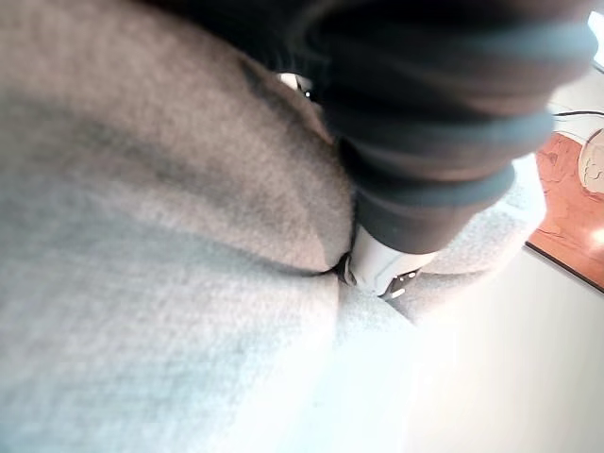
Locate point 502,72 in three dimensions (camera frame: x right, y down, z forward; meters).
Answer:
(0.030, -0.025, 0.044)

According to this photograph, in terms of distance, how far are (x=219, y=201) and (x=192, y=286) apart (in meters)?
0.020

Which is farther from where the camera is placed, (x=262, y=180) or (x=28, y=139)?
(x=262, y=180)

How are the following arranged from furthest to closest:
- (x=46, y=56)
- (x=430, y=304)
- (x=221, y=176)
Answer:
(x=430, y=304) > (x=221, y=176) > (x=46, y=56)

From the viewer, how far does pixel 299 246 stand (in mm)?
75

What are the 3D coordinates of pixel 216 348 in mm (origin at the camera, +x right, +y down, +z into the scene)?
(-21, 27, 67)

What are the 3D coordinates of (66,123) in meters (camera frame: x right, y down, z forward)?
(-0.042, -0.019, 0.051)

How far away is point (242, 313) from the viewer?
71 mm

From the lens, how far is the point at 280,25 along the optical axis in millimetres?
56

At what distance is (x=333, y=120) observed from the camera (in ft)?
0.204

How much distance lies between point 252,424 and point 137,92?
8.1 centimetres

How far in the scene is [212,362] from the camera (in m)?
0.066

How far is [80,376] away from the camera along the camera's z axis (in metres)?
0.049

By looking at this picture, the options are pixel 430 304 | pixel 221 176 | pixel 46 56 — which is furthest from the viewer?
pixel 430 304

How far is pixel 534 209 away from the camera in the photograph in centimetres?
8.8

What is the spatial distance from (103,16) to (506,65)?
0.068 m

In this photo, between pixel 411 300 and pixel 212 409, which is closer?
pixel 212 409

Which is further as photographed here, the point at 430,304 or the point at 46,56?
the point at 430,304

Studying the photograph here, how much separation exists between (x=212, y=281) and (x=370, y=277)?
1.92 inches

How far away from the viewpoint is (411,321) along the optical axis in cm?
10.9

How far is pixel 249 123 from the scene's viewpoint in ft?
0.222
